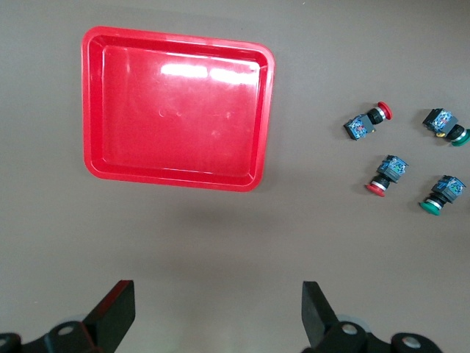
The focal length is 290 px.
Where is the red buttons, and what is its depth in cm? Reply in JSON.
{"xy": [368, 122], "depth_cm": 51.4}
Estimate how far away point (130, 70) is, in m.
0.513
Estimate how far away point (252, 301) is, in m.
0.627
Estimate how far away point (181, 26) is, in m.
0.499
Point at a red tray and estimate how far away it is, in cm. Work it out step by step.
Position in the image: (175, 107)
Edges: (82, 100), (268, 121)
Size in the image = √((268 − 82)² + (121 − 100)²) = 187 px
Physical size ≈ 33.1 cm
Distance from the camera = focal length × physical size / size in the image = 290 × 33.1 / 187 = 51.3 cm
